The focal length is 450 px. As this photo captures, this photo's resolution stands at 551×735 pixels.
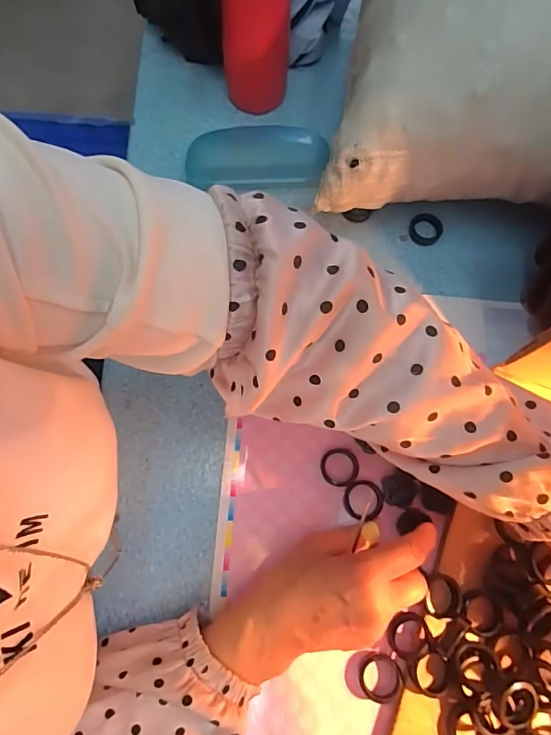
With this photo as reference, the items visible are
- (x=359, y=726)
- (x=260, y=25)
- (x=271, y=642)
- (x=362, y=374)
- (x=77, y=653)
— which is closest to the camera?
(x=362, y=374)

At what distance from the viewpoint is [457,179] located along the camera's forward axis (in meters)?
0.399

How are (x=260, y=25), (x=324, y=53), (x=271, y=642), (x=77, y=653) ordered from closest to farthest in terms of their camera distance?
(x=77, y=653)
(x=271, y=642)
(x=260, y=25)
(x=324, y=53)

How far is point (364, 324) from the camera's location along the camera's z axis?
0.228m

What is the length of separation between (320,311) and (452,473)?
4.85 inches

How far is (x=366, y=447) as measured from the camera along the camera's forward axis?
404 millimetres

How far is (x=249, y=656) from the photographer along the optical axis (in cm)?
30.9

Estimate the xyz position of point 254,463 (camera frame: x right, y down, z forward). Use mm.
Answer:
(-19, 87, 403)

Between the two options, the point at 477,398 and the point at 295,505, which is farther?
the point at 295,505

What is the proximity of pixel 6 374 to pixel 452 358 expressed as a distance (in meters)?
0.213

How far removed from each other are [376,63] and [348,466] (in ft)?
1.123

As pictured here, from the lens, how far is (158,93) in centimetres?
51.6

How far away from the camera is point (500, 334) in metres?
0.447

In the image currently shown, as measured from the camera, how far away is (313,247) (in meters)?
0.224

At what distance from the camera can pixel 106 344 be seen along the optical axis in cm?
20.8

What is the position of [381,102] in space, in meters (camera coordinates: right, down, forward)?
(0.088, -0.221, 0.374)

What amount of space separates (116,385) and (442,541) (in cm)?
32.0

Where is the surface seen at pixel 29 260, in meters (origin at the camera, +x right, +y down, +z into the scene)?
(-0.088, -0.038, 0.161)

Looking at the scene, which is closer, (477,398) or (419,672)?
(477,398)

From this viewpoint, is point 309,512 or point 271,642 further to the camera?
point 309,512

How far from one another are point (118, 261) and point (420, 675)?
376mm

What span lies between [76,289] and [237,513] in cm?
27.1

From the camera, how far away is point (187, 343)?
221 millimetres
